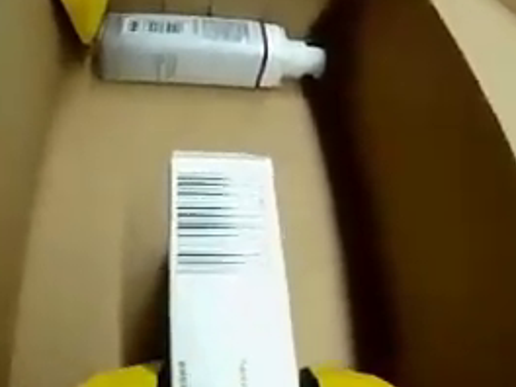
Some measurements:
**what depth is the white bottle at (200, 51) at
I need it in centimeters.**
18.7 centimeters.

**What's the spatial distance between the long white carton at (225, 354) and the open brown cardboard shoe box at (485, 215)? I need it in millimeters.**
86 millimeters.

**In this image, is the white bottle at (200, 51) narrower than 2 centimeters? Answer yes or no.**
No.

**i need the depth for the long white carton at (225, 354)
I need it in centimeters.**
8.4 centimeters.

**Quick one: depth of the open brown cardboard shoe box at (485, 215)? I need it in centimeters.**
10.6 centimeters.

